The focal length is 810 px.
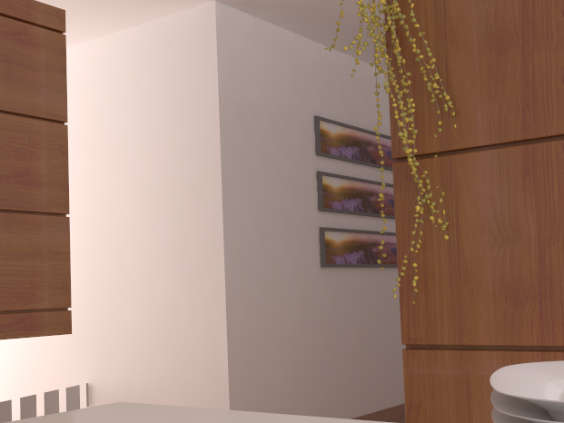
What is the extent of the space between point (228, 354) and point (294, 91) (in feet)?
5.55

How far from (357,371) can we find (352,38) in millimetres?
2134

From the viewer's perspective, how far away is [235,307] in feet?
13.9

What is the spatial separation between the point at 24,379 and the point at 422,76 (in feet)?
13.5

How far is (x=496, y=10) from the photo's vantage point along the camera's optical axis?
5.41 ft

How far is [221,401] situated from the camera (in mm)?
4169

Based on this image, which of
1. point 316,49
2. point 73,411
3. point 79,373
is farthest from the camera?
point 316,49

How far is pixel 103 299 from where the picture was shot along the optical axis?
4.72 m

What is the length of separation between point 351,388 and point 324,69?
206 centimetres

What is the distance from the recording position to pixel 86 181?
4857 millimetres

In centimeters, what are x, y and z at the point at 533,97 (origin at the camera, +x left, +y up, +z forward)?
(-49, 22, 160)

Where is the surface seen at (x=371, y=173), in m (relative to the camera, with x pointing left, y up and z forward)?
(-0.62, 0.26, 5.64)

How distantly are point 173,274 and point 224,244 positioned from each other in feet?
1.29

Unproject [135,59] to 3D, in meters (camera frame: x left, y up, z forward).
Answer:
(0.85, 0.89, 4.67)

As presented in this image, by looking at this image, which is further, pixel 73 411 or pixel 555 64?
pixel 555 64

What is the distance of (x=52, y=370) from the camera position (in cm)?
494

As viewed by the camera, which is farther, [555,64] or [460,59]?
[460,59]

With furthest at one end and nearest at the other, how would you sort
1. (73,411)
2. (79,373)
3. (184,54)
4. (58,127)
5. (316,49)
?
(316,49), (79,373), (184,54), (58,127), (73,411)

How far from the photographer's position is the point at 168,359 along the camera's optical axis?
14.4 feet

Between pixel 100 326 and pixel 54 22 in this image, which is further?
pixel 100 326

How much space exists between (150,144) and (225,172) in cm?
56

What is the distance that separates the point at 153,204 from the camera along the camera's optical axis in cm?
452

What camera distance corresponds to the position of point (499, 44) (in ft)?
5.38
